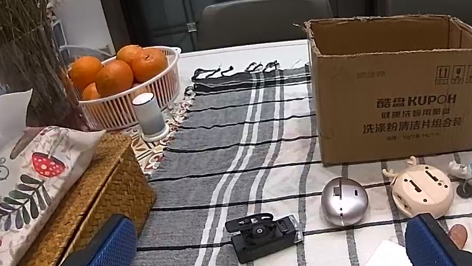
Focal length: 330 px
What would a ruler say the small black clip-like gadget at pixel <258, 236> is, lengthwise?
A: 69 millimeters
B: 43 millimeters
A
